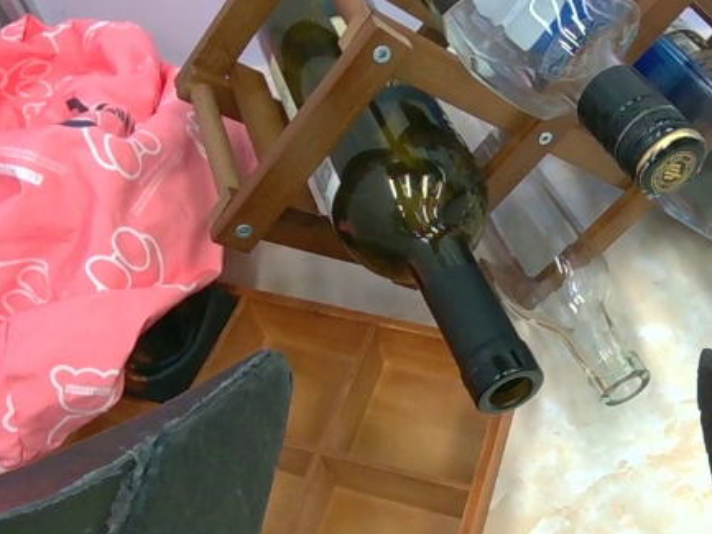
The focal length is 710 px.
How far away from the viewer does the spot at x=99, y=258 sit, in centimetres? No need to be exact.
38 centimetres
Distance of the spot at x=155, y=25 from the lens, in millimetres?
695 millimetres
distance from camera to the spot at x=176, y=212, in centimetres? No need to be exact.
41 centimetres
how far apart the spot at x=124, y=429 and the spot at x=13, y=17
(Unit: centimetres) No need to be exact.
66 centimetres
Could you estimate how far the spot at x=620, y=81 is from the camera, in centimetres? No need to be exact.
25 centimetres
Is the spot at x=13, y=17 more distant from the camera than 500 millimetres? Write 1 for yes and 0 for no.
1
